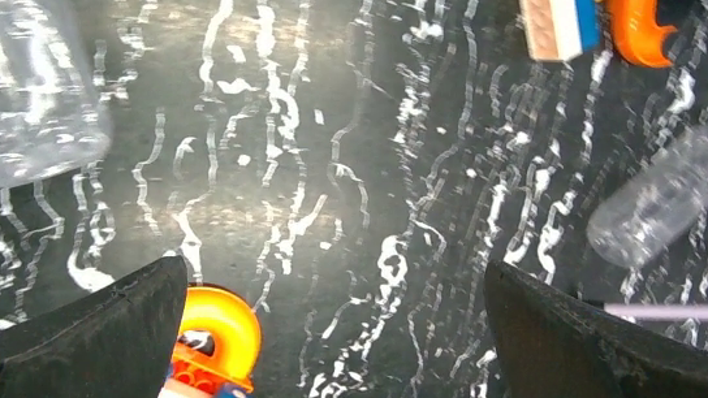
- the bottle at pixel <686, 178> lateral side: Right.
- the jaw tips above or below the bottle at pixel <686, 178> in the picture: Below.
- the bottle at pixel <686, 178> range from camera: 46.1 cm.
